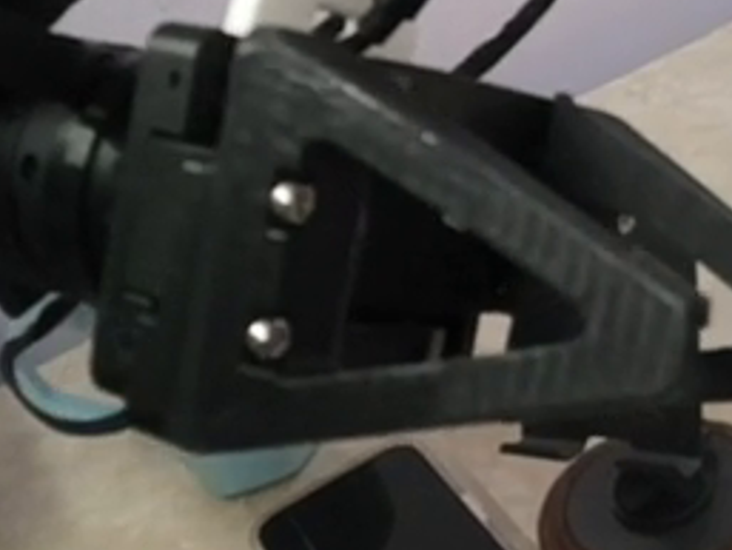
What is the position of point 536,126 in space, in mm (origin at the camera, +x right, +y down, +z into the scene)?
(34, -29, 285)

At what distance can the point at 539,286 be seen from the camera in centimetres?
29.0

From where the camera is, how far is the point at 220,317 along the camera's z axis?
218mm

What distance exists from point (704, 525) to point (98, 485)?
11.10 inches

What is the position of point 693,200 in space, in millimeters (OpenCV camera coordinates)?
(62, -14, 270)

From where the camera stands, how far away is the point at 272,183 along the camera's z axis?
215 mm

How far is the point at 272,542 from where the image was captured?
0.528m

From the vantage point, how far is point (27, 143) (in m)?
0.286

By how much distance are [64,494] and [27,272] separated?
364 millimetres

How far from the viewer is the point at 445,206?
20.4cm

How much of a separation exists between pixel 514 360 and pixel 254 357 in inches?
1.61

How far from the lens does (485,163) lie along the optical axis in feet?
0.663

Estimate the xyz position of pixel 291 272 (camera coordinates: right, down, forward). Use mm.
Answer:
(-11, 0, 218)

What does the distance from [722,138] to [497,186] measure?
21.46 inches

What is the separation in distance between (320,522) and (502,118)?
28.3 cm

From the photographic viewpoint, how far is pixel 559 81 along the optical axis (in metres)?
0.854

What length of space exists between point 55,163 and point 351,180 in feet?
0.271

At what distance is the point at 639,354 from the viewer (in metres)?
0.194
